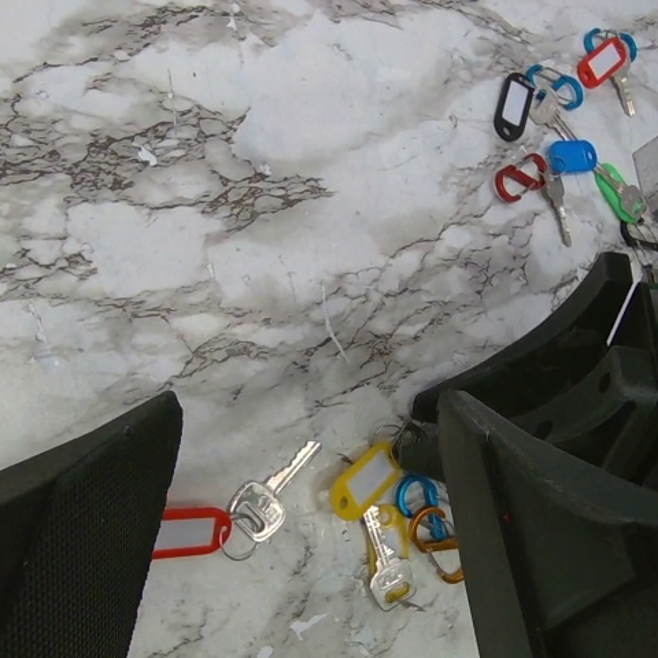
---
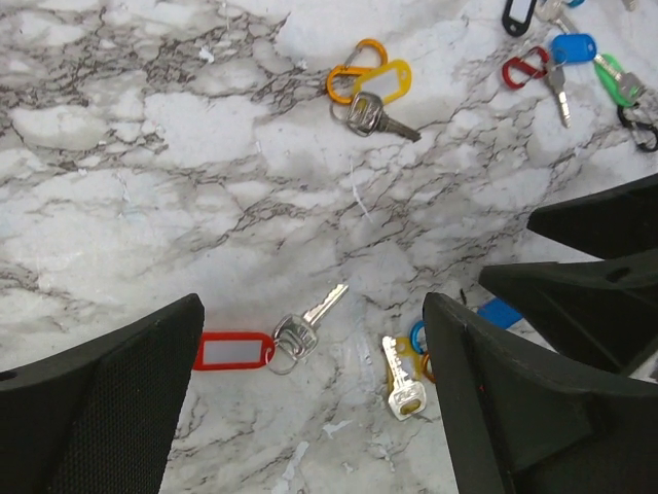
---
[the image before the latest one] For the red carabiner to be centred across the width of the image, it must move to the left.
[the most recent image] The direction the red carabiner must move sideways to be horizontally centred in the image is left.
